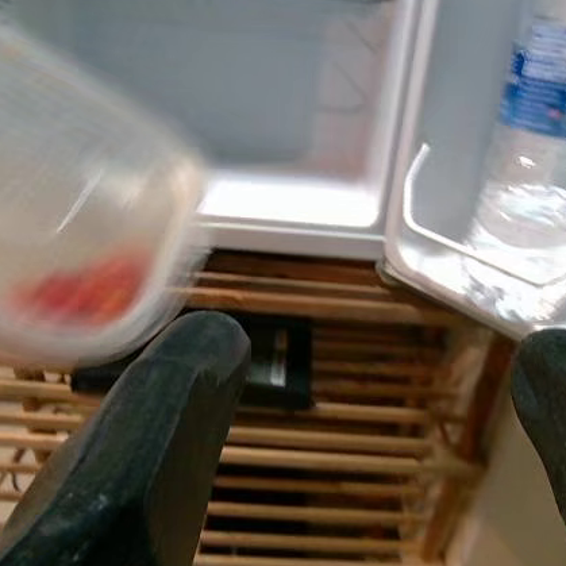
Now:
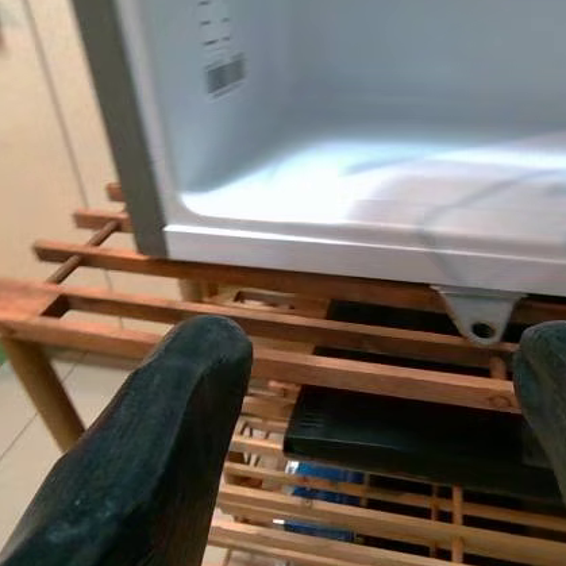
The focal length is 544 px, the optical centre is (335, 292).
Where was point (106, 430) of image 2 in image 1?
on the gripper
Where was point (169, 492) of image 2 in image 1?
on the gripper
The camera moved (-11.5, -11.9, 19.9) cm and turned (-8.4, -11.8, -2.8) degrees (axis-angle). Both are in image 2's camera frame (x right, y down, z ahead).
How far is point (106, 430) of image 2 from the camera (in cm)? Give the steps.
Match in image 1: it moves with the camera, so can't triangulate
Depth by eye ~ 6.4 cm
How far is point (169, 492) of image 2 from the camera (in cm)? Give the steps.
Match in image 1: it moves with the camera, so can't triangulate
Depth by eye ~ 6.2 cm
